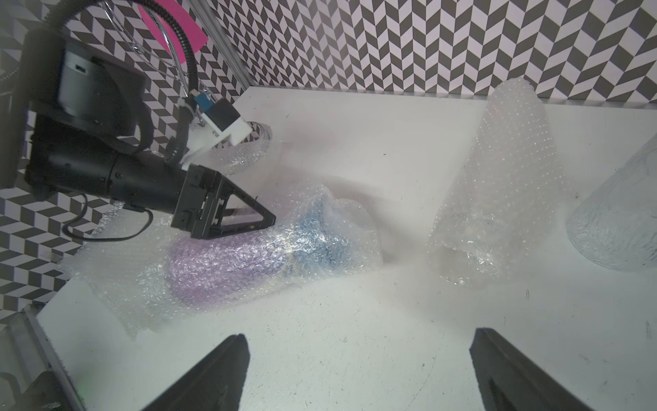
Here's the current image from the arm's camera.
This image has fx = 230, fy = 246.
Does the bubble wrap at x=505, y=196 appear on the right-hand side relative to the gripper?
Options: No | Yes
=> Yes
How far forward, along the gripper's axis, is the bubble wrap at x=505, y=196 from the tips of the jaws?
Options: 46 centimeters | 16 centimeters | 9 centimeters | 27 centimeters
=> 16 centimeters
